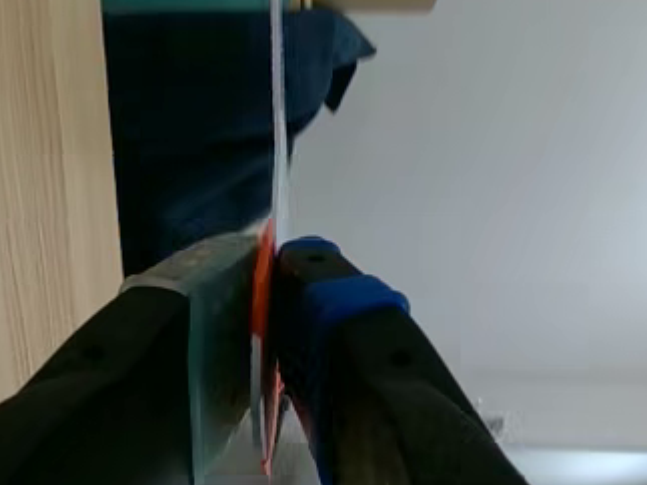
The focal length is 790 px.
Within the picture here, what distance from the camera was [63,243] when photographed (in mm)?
422

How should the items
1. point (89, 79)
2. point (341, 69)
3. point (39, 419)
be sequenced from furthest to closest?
point (341, 69), point (89, 79), point (39, 419)

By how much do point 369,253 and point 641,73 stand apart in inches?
31.86

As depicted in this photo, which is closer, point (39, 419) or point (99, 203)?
point (39, 419)

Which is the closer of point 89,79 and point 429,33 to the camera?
point 89,79

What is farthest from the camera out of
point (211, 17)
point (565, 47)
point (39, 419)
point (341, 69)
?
point (565, 47)

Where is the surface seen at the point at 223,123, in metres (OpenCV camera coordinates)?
(-0.070, -0.084, 0.553)

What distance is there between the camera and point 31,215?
0.388 m

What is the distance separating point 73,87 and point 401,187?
49.24 inches

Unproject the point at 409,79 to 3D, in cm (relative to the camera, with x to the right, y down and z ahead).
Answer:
(14.9, -28.2, 135.5)

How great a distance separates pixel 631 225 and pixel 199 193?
1325mm

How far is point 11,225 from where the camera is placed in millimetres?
368

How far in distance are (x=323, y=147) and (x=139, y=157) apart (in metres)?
0.995

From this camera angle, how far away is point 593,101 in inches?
53.41

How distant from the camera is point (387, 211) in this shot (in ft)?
5.673

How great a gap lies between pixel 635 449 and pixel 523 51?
167.4 cm

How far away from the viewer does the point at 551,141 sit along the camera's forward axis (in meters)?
1.463

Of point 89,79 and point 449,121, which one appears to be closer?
point 89,79

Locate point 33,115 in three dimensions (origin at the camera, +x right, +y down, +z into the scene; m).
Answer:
(-0.142, -0.062, 0.386)

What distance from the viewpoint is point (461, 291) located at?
2.040 metres

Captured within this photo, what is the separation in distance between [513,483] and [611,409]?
2.666 m

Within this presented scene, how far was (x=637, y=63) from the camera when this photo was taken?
1270 mm

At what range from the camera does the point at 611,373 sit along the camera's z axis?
243.9cm
